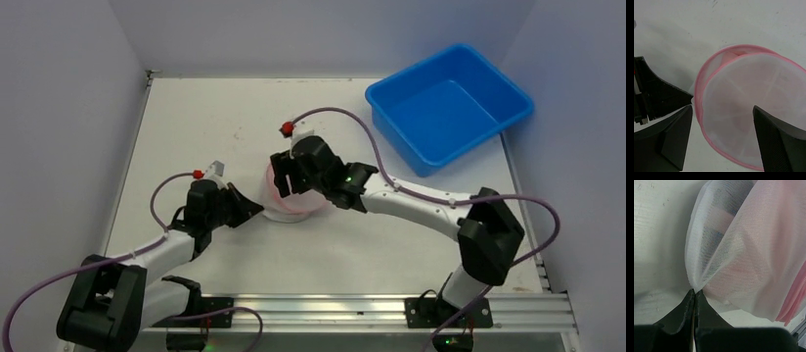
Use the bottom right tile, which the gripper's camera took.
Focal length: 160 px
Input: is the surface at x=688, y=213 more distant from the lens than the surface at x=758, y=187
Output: Yes.
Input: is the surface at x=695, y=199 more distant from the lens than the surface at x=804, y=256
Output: Yes.
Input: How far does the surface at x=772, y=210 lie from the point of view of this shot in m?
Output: 0.126 m.
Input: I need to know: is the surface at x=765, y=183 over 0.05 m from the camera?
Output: Yes.
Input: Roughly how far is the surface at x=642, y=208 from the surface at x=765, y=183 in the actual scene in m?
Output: 0.102 m.
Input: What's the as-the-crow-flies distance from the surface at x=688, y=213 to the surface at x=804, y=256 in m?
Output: 0.119 m.
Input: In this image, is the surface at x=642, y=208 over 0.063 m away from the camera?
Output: Yes.
